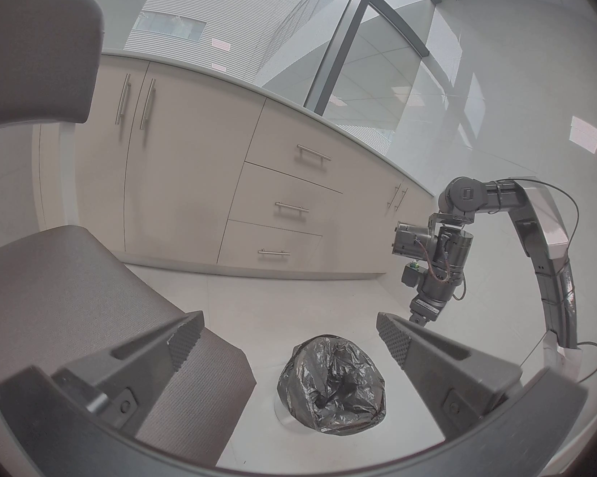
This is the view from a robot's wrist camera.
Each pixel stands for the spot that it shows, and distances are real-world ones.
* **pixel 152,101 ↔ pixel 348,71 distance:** 49 in.
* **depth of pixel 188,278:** 30 in.
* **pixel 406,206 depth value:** 42 in.
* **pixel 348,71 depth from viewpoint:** 39 in.
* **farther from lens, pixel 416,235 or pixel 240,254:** Pixel 240,254.
